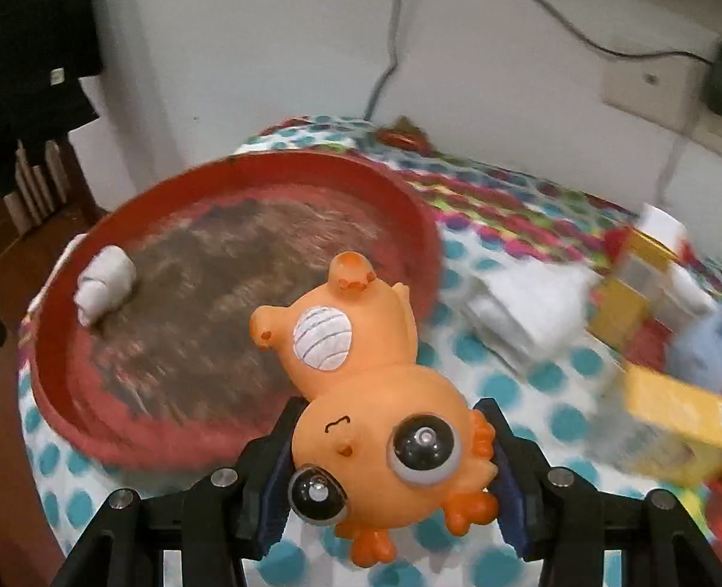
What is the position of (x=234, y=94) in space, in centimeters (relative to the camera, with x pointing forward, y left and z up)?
(57.2, 23.4, 36.0)

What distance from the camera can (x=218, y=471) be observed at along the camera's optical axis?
3.03 inches

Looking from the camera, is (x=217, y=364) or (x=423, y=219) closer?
(x=217, y=364)

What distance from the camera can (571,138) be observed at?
1.071 ft

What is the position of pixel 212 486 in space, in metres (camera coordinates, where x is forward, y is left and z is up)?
(0.072, 0.035, -0.043)

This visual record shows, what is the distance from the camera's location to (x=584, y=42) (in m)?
0.251

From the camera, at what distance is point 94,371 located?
210mm

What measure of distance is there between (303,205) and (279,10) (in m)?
0.349

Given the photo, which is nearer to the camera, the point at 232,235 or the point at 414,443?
the point at 414,443

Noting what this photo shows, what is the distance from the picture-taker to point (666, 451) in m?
0.120

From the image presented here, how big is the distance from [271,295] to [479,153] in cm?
30.7

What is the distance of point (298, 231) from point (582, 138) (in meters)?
0.311

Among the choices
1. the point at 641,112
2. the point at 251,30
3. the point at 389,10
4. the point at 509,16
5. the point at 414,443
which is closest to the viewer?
the point at 414,443

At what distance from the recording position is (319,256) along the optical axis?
0.935 feet

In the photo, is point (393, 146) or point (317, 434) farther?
point (393, 146)

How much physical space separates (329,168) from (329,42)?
0.759 feet

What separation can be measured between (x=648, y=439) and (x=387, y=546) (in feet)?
0.442

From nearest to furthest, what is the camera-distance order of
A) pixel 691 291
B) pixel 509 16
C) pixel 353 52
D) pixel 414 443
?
pixel 414 443, pixel 691 291, pixel 509 16, pixel 353 52

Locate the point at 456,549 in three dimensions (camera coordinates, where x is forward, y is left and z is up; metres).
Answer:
(0.132, -0.041, -0.114)

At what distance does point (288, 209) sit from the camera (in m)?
0.340

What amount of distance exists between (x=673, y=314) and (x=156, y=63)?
992 mm

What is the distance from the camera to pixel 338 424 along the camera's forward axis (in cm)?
8.2

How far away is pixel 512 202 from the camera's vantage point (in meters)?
0.338
